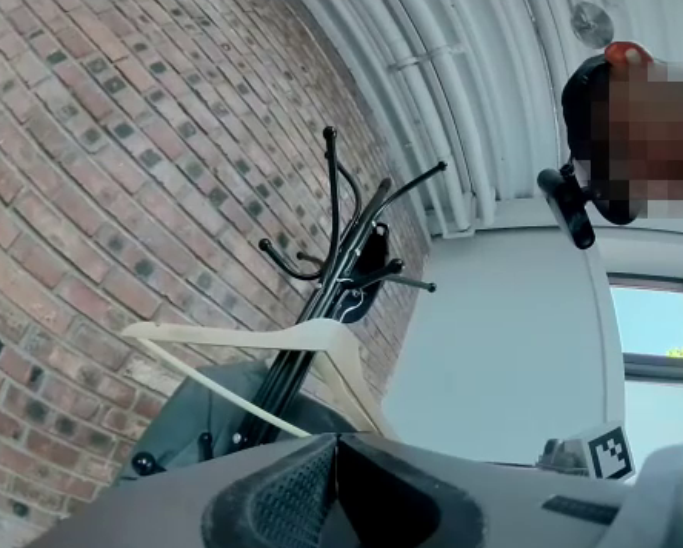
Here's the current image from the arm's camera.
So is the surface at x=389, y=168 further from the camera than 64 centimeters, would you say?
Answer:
Yes.
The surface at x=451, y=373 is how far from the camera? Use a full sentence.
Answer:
The range from the camera to the surface at x=451, y=373 is 105.2 centimeters.
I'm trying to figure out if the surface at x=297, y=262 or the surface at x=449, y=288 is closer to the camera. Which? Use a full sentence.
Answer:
Looking at the surface at x=297, y=262 and the surface at x=449, y=288, what sits nearer the lens is the surface at x=297, y=262.
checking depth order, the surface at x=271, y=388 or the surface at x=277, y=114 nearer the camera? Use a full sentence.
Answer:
Of the surface at x=271, y=388 and the surface at x=277, y=114, the one in front from the camera's view is the surface at x=271, y=388.
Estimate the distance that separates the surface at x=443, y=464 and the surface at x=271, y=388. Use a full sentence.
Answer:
From the surface at x=443, y=464 to the surface at x=271, y=388 it is 26.0 centimeters.
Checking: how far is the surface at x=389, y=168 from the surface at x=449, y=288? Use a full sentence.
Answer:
A straight line from the surface at x=389, y=168 to the surface at x=449, y=288 would be 80.8 centimeters long.
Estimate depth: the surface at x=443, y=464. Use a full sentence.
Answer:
The surface at x=443, y=464 has a depth from the camera of 6.5 centimeters.
